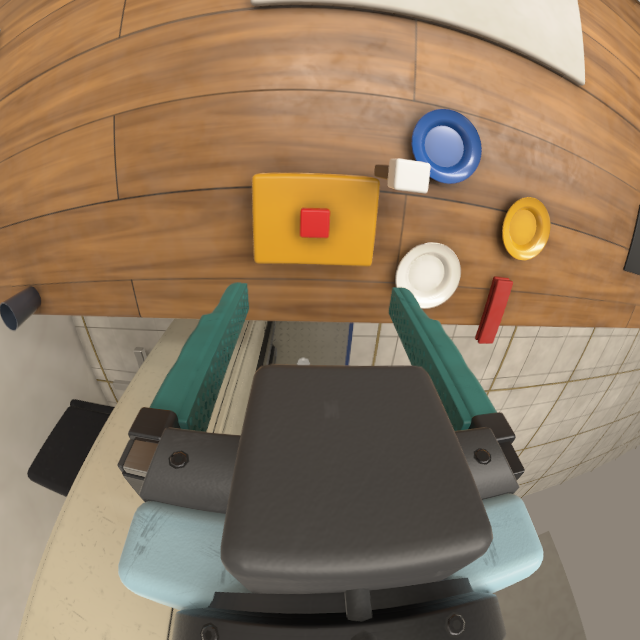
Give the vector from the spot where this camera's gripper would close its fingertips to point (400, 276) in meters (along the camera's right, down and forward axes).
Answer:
(0.122, -0.053, 0.270)

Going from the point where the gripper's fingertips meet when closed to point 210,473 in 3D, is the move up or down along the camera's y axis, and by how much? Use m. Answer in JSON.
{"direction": "down", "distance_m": 0.044}

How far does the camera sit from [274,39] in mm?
272

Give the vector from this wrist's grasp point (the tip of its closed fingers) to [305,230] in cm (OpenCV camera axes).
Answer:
(-1.8, -9.6, 18.3)

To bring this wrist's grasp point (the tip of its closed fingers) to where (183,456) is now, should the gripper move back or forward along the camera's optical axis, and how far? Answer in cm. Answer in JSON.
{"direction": "back", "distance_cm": 11.4}

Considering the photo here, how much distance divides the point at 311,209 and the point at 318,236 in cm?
3.5

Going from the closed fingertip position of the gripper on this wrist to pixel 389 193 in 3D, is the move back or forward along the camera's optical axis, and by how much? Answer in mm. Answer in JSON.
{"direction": "forward", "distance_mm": 223}

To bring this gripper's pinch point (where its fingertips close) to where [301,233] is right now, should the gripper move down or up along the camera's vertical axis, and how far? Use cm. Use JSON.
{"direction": "up", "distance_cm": 9.3}

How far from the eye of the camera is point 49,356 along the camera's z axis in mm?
1103

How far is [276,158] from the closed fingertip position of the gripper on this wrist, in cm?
29.1

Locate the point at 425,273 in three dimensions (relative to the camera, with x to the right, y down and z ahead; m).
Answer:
(0.167, -0.073, 0.449)

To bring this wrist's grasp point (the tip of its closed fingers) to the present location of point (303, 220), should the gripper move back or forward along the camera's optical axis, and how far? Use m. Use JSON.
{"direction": "forward", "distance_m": 0.176}

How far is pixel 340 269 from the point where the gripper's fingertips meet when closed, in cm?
28.9

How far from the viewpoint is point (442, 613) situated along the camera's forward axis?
0.022 meters

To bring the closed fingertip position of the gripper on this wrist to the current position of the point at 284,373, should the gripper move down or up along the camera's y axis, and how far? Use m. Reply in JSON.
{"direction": "down", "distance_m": 0.021}

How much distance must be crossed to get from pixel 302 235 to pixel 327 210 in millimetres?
43

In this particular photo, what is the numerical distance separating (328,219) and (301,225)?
1.31 inches

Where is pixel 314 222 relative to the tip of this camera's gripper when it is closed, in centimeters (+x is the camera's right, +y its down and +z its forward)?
(-0.7, -10.5, 17.8)

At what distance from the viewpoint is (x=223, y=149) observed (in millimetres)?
352

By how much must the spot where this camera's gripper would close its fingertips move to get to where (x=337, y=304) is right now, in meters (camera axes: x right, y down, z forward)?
(0.028, -0.012, 0.310)
